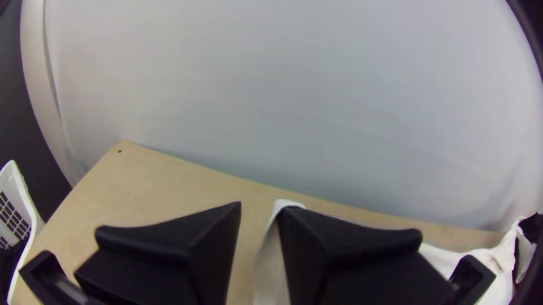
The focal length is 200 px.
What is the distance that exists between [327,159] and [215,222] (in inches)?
7.62

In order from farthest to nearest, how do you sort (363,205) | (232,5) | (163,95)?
(363,205)
(163,95)
(232,5)

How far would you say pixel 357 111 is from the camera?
0.187 meters

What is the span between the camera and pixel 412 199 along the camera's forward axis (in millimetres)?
230

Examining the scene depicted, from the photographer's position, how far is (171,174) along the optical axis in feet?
0.808

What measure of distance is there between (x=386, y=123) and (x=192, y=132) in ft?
0.795

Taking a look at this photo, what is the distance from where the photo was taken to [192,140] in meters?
0.257

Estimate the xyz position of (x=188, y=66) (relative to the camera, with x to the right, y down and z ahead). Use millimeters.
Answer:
(-79, -102, 195)

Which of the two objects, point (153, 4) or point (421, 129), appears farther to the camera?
point (421, 129)

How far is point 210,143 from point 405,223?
0.302m

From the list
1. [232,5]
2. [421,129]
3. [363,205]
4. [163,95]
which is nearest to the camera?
[232,5]

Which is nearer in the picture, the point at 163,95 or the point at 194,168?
the point at 163,95

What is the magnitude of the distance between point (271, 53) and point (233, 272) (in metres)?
0.215

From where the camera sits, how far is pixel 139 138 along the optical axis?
0.278 metres

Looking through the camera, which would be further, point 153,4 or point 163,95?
point 163,95

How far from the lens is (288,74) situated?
18.1cm

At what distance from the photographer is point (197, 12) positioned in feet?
0.506

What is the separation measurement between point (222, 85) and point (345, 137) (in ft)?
0.496

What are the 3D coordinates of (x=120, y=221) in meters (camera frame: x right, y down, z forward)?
(-0.163, 0.078, 0.180)

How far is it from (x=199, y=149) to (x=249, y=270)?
171 mm

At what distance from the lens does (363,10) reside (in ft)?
0.401

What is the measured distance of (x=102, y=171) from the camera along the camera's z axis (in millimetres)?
231

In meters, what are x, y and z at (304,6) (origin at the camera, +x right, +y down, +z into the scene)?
(0.043, -0.137, 0.136)
